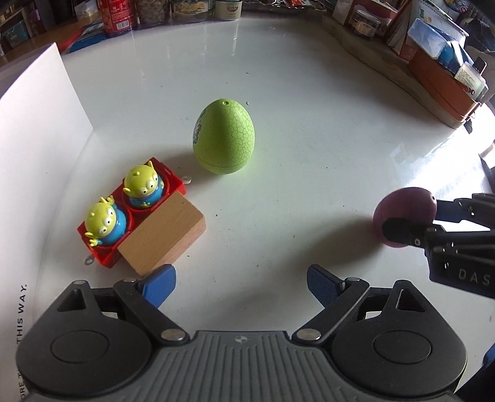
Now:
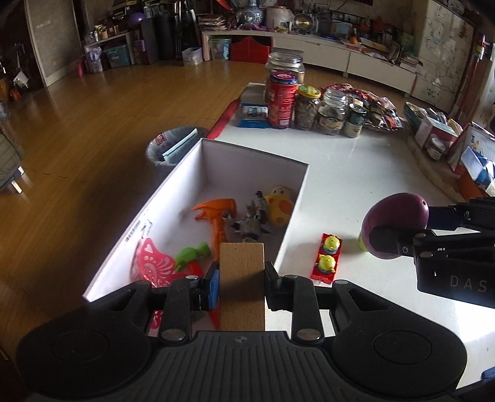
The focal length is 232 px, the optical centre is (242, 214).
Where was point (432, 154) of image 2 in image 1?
[361, 29]
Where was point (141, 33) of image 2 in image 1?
[34, 4]
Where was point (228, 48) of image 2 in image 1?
out of view
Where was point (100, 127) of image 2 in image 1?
out of view
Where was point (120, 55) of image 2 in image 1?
[17, 33]
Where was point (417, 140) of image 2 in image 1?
[336, 17]
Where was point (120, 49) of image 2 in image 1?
[16, 27]
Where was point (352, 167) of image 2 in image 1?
[218, 48]
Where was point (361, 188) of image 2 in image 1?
[228, 70]
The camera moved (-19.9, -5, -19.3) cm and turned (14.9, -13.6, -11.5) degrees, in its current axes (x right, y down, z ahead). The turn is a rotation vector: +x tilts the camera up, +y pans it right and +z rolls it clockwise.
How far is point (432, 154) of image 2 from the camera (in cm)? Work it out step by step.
Match in image 1: (361, 29)
Lens distortion: too large to triangulate
Estimated depth ≈ 50.7 cm
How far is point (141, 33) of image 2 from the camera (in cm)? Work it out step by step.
Match in image 1: (34, 4)
Lens distortion: too large to triangulate
Estimated depth ≈ 185.9 cm
